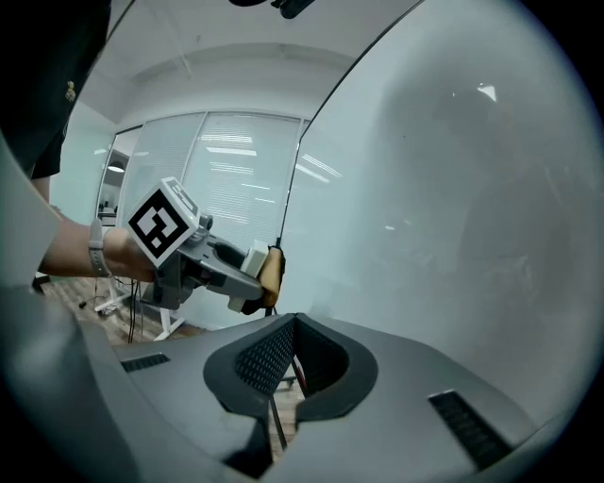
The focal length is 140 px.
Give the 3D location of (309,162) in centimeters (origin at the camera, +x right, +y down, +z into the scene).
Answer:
(2.8, -29.8, 50.2)

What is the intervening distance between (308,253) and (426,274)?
0.963ft

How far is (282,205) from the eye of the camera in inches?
48.65

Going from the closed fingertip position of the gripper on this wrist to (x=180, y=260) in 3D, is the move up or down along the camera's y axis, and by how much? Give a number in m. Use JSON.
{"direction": "up", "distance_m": 0.028}

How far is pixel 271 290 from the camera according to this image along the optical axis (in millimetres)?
200

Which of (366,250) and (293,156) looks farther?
(293,156)

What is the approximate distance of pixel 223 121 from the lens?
46.04 inches

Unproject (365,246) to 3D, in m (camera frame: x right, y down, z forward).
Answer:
(0.090, 0.008, 0.191)

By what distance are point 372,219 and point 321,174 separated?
10.02 inches

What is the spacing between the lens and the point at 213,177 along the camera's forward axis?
117.1 centimetres

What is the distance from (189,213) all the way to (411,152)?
0.881ft

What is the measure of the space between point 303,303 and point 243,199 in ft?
3.728

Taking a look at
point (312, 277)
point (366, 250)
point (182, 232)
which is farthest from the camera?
point (312, 277)

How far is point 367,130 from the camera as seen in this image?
206 mm

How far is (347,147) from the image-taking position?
0.868 feet

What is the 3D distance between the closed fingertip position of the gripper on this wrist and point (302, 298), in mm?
279

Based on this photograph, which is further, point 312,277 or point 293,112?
point 293,112

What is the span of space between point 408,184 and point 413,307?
13.1 cm

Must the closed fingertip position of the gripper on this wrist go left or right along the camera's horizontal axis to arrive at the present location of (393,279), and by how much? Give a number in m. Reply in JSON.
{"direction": "right", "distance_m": 0.108}

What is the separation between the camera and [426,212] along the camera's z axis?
112 mm

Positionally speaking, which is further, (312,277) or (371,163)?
(312,277)

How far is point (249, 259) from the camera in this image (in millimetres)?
208

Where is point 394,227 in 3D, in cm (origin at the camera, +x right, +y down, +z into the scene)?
(10.8, -1.5, 14.9)

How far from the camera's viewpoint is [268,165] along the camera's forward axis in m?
1.196

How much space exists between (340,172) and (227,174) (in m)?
1.268

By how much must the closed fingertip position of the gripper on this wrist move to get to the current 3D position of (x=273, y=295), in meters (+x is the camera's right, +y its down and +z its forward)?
(-0.035, 0.029, 0.095)

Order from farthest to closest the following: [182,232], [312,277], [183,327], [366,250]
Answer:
[183,327]
[312,277]
[366,250]
[182,232]
